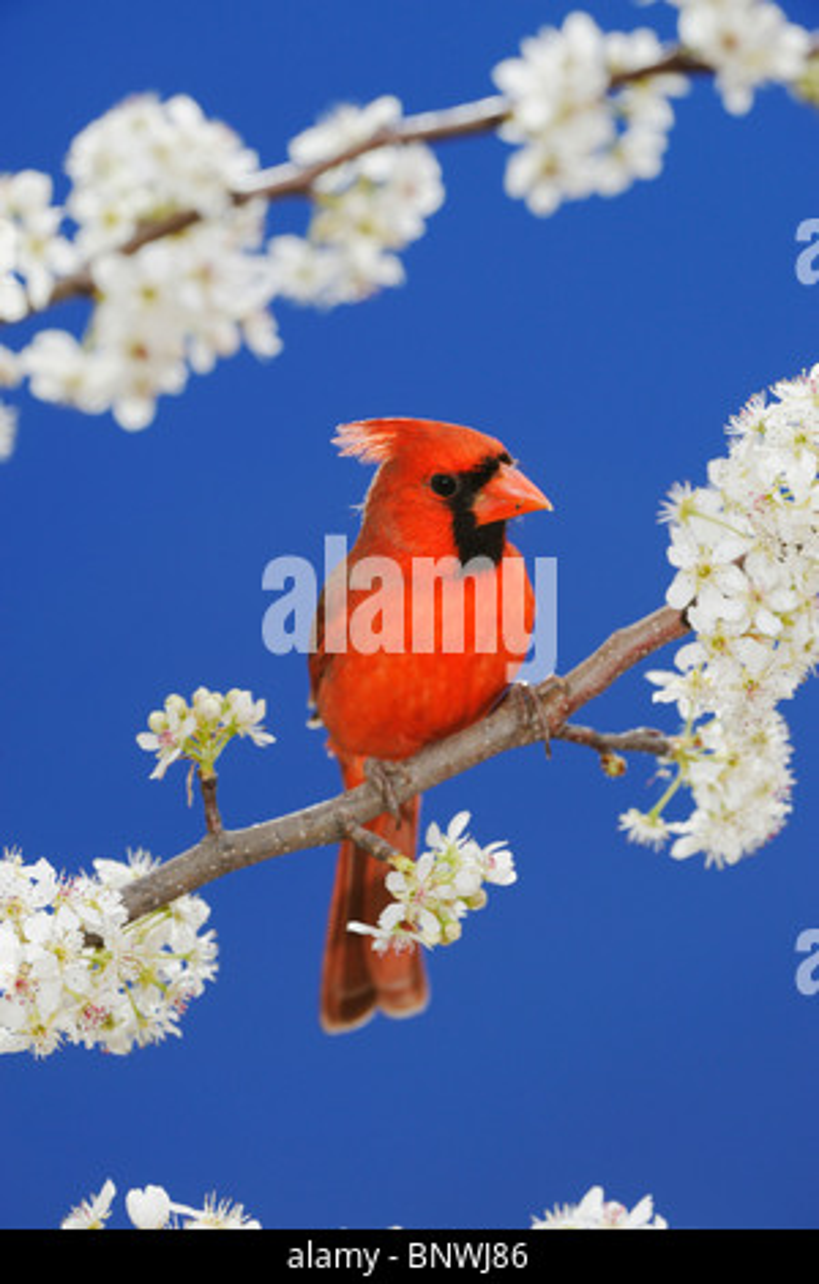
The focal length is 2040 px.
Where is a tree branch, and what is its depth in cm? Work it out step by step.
Pixel: (413, 771)
Edge pixels: (129, 913), (686, 629)
Size in pixels = √((686 - 129)² + (913 - 629)²) = 625 px
Real size ≈ 20.5 cm
Depth = focal length × real size / size in pixels = 2040 × 20.5 / 625 = 66.9 cm
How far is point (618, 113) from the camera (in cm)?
52.3
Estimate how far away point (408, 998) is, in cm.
81.1
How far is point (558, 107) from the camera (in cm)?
51.0
